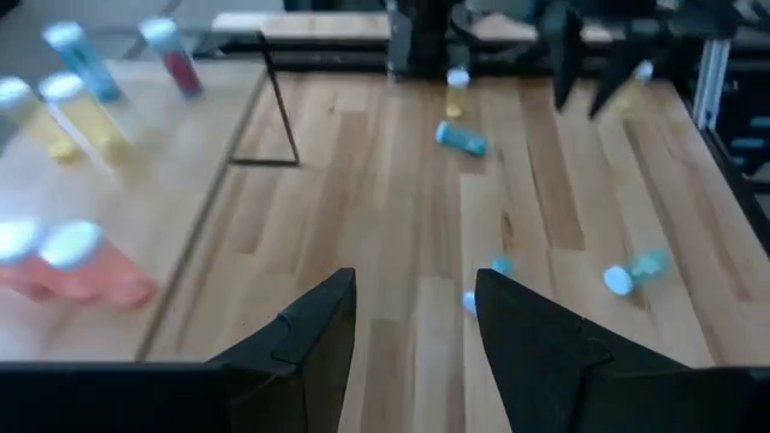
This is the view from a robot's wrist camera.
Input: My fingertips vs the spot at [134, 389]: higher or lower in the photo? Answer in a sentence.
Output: The fingertips are higher in the photo.
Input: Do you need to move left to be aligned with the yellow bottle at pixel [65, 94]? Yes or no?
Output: Yes
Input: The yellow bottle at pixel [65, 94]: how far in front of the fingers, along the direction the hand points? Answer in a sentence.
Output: The yellow bottle at pixel [65, 94] lies ahead of the gripper tips, along the gripper axis, by 185 mm.
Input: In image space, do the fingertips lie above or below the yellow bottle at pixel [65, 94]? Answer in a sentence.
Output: In the 2D image, the fingertips are below the yellow bottle at pixel [65, 94].
